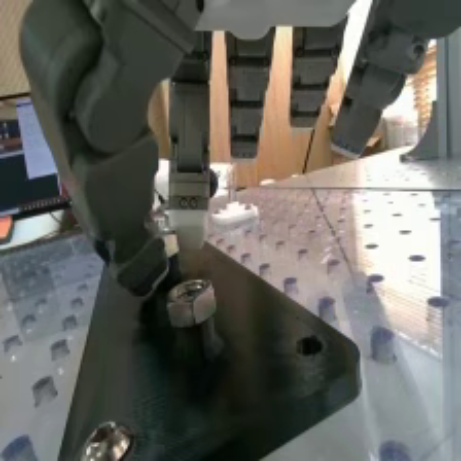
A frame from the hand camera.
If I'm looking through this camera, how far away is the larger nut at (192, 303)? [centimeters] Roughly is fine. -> Roughly 7 cm.
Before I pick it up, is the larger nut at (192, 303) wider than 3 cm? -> No.
